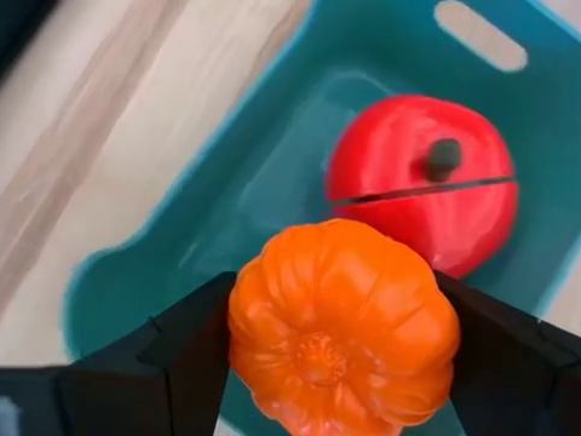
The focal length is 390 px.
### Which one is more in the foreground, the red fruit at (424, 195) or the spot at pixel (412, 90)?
the red fruit at (424, 195)

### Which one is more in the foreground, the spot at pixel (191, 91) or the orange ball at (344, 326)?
the orange ball at (344, 326)

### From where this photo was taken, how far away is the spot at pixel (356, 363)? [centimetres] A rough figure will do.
about 8 centimetres

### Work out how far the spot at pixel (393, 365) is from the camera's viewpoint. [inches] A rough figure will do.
about 3 inches

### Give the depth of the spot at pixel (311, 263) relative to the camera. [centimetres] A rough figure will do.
about 9 centimetres

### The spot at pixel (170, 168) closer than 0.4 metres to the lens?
yep

